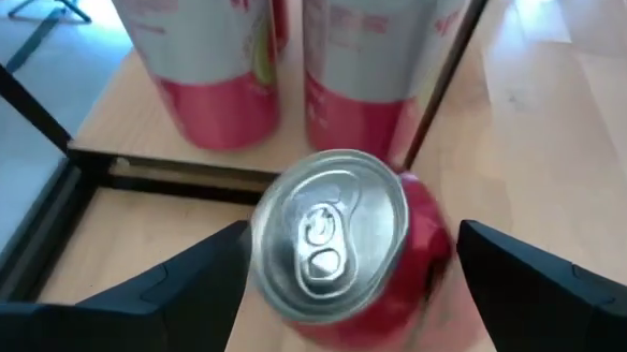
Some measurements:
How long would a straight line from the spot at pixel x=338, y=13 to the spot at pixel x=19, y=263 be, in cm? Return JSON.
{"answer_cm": 22.2}

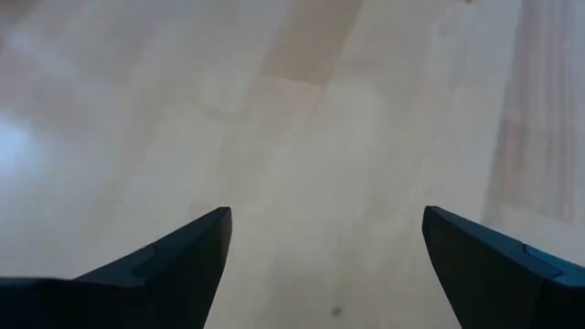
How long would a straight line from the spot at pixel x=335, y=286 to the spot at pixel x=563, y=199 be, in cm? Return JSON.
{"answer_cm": 11.0}

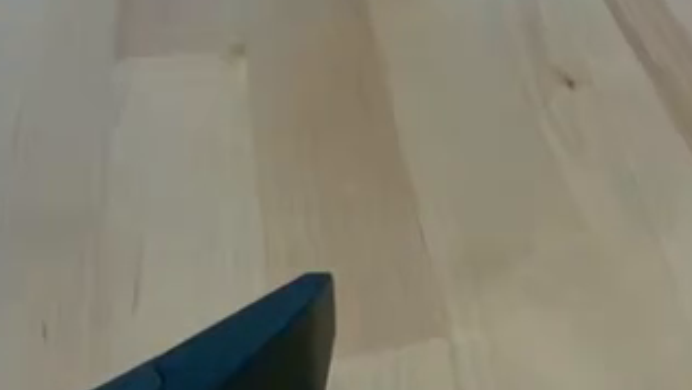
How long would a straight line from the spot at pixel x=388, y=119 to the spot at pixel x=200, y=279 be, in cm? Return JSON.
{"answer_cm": 8.1}

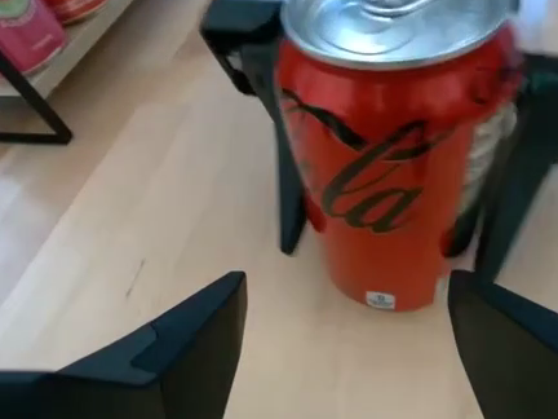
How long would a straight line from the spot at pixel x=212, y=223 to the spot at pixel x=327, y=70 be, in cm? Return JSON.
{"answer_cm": 14.6}

